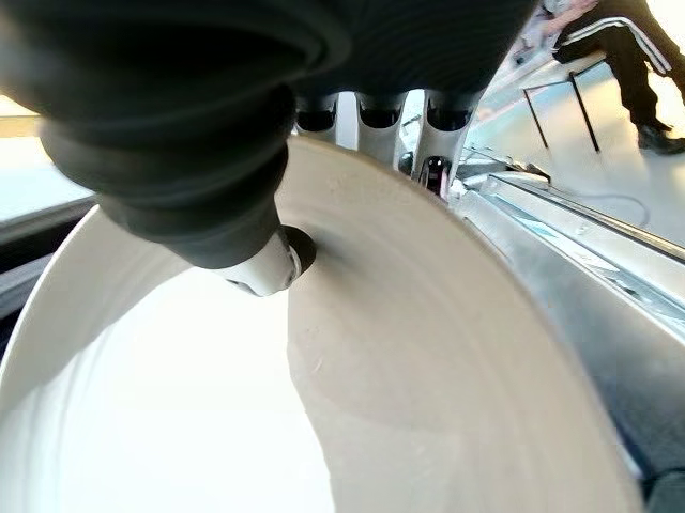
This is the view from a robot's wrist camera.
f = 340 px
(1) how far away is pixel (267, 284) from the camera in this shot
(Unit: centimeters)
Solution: 10
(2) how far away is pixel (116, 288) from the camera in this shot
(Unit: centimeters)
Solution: 16
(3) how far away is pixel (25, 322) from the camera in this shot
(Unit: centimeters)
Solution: 14
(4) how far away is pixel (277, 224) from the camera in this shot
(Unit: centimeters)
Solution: 9
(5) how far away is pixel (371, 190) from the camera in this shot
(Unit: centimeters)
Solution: 10
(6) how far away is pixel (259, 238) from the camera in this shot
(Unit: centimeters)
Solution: 8
